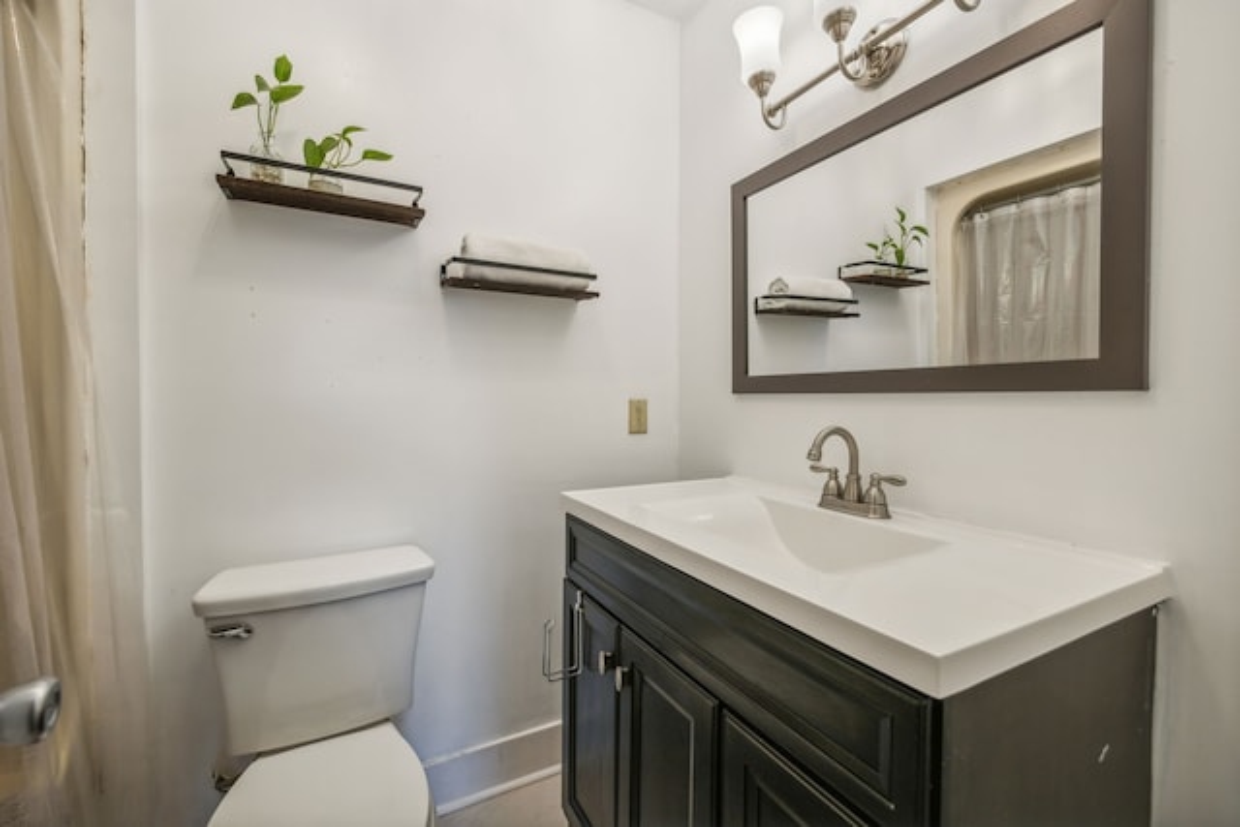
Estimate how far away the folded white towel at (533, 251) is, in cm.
143.6
